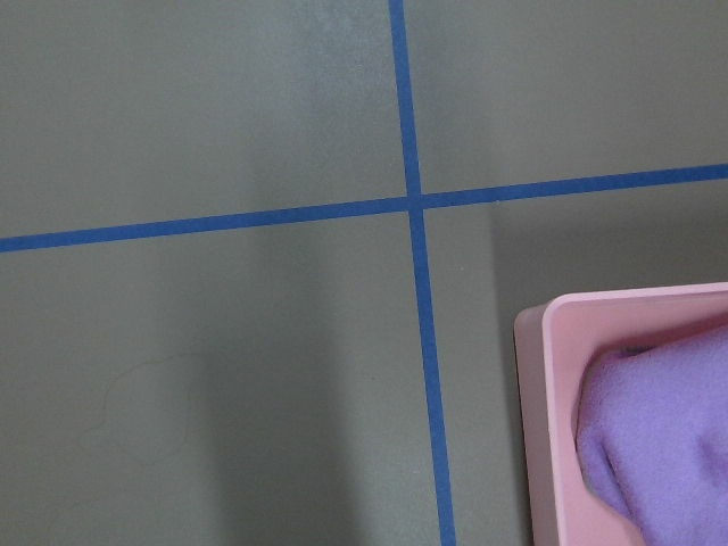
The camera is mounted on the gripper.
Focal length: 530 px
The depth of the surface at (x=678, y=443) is 32.2 cm.
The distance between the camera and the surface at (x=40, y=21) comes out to 38.4 cm.
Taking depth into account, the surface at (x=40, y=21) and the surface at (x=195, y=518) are 37.4 cm apart.
